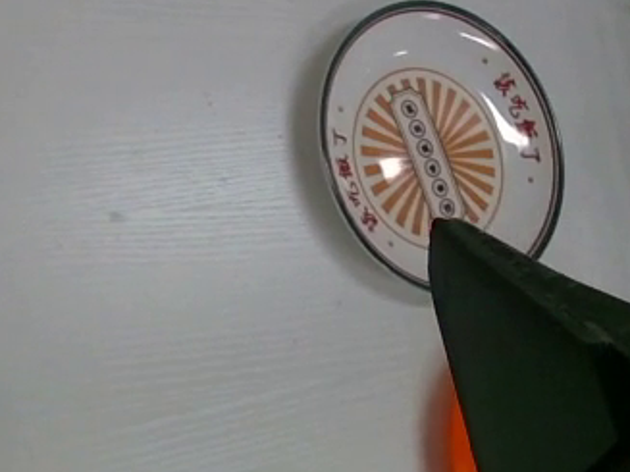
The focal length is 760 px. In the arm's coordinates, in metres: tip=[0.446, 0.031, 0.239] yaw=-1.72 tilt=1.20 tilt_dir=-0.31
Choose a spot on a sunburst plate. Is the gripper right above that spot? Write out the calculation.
Sunburst plate: pixel (440, 137)
Spot straight below the gripper: (30, 312)
Gap right in the image: about 0.237 m
Gap up in the image: about 0.110 m
Image right, in the arm's axes = (cos(yaw), sin(yaw)) = (cos(-1.72), sin(-1.72)) = (-0.149, -0.989)
Image up, in the arm's axes = (-sin(yaw), cos(yaw)) = (0.989, -0.149)
Move = gap right * image right + gap up * image up = 0.237 * (-0.149, -0.989) + 0.110 * (0.989, -0.149) = (0.073, -0.251) m
Goal = tip + move = (0.446, 0.031) + (0.073, -0.251) = (0.519, -0.220) m
Length of the move = sqrt(0.073^2 + (-0.251)^2) = 0.261 m
Lined up (within 0.02 m)? 0.261 >= 0.02, so no
